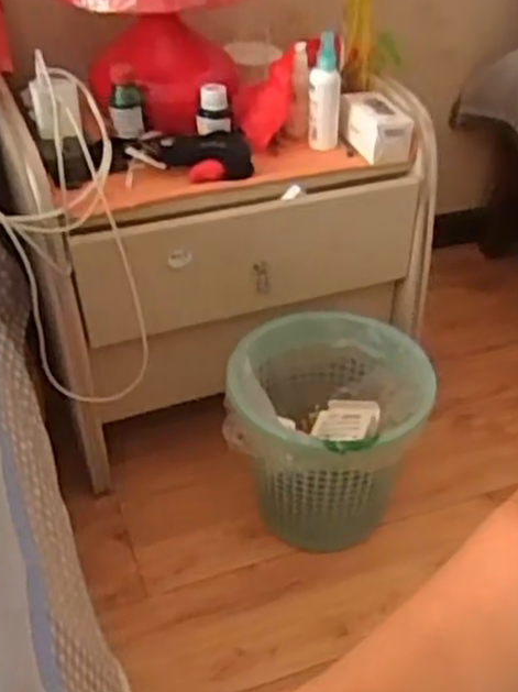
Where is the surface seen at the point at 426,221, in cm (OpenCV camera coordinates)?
(22.8, -16.6, 108.6)

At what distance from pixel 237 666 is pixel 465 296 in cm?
86.2

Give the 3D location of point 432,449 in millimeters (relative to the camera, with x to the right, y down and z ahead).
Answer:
(262, 157, 1175)

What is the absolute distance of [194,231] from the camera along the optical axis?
0.952 meters

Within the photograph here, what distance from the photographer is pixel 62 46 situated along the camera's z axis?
1.168 metres

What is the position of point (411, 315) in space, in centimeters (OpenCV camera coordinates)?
(22.2, -4.2, 114.3)

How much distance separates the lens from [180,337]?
3.364 feet

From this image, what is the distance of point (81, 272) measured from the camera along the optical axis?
0.924 meters

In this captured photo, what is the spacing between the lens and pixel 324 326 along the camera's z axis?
41.41 inches

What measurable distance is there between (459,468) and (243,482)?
0.322 m

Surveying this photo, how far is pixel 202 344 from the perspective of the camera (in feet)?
3.462

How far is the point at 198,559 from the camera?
1.041 m

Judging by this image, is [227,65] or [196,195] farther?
[227,65]

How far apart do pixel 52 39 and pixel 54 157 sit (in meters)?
0.272

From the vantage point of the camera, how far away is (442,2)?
1.348m

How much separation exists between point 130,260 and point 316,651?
50.9cm

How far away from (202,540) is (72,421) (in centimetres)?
23.5

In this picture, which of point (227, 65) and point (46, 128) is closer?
point (46, 128)

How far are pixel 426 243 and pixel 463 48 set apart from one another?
50.1cm

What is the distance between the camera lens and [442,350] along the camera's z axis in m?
1.408
